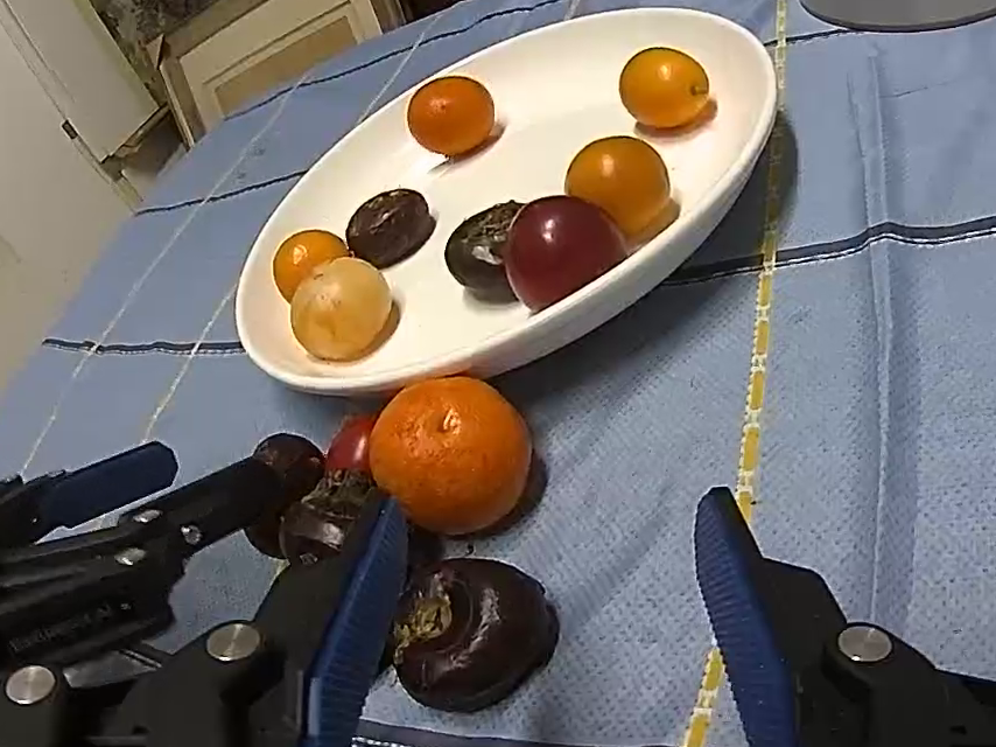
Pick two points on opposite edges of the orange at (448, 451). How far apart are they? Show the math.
True size ≈ 4.7 cm
Endpoints: (394, 396), (509, 512)
Apparent size = √((509 - 394)² + (512 - 396)²) = 163 px
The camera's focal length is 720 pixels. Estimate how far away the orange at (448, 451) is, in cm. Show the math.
Depth = focal length · true size / apparent size = 720 · 4.7 / 163 = 20.8 cm
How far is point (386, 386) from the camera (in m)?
0.218
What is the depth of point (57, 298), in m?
1.217
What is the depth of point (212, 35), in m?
1.283
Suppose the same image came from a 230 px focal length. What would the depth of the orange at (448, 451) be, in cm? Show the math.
Depth = focal length · true size / apparent size = 230 · 4.7 / 163 = 6.6 cm
